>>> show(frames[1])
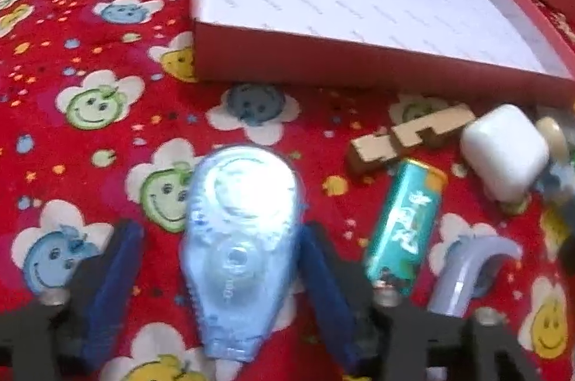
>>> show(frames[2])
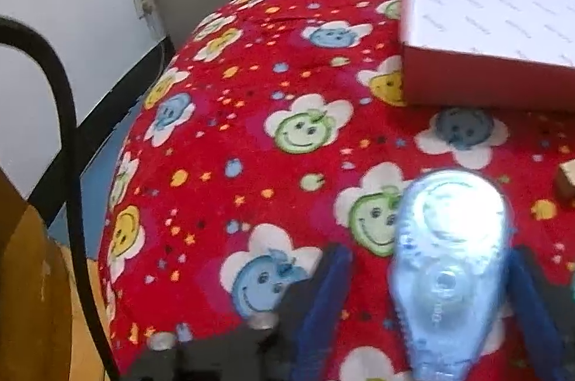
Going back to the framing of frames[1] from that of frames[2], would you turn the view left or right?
right
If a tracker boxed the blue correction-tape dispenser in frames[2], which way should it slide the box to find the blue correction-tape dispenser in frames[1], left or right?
left
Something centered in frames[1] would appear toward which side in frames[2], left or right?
right
